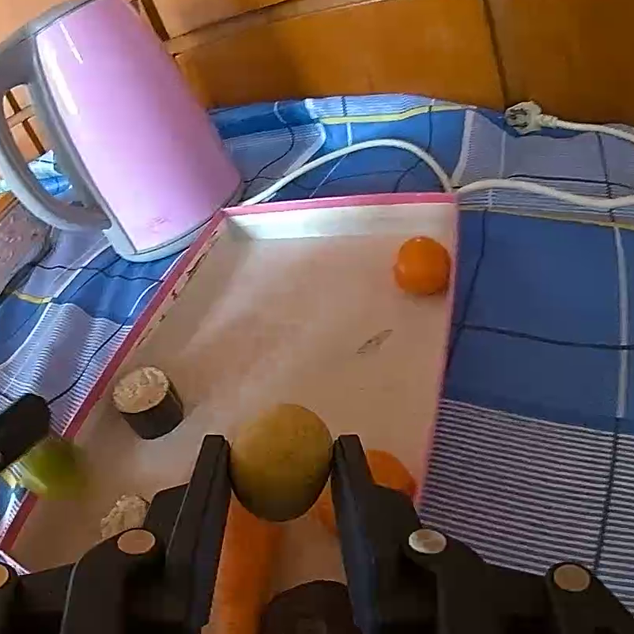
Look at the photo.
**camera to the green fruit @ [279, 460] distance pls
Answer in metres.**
0.11m

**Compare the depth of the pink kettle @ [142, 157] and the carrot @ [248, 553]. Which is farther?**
the pink kettle

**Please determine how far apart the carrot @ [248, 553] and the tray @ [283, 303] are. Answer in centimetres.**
18cm

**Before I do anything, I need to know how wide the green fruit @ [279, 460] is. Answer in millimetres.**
24mm

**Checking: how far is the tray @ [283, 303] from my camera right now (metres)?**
0.32m

